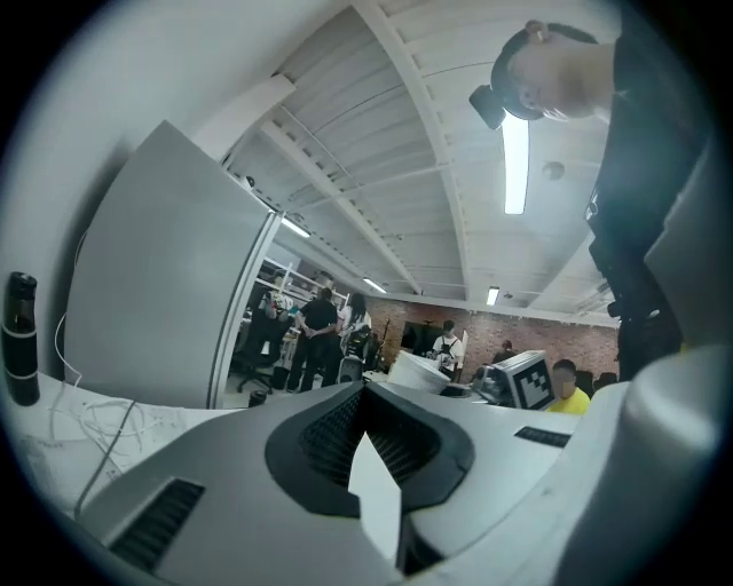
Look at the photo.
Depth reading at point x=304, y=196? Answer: The camera is 2.56 meters from point x=304, y=196.
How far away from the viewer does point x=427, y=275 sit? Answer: Point x=427, y=275 sits about 4.30 meters away.
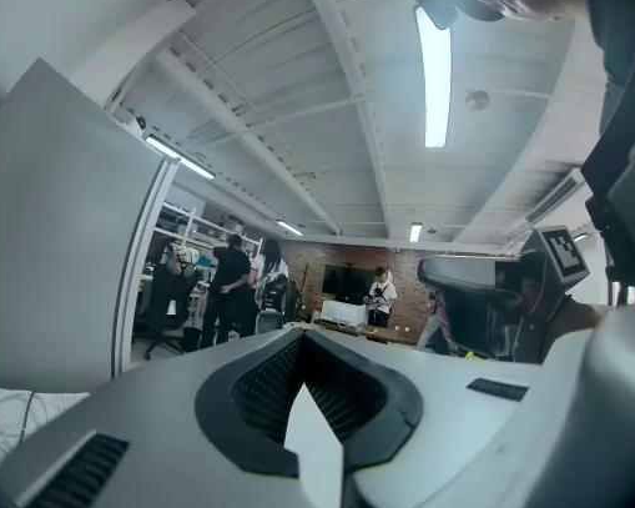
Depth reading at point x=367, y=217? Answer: The camera is 4.41 meters from point x=367, y=217.
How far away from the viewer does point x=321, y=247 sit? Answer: Point x=321, y=247 sits about 5.66 meters away.
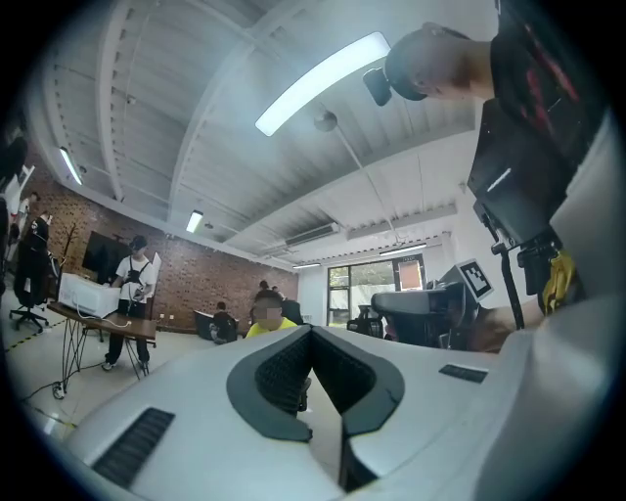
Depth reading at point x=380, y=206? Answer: The camera is 2.62 meters from point x=380, y=206.
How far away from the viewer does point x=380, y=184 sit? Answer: Point x=380, y=184 sits about 2.08 meters away.
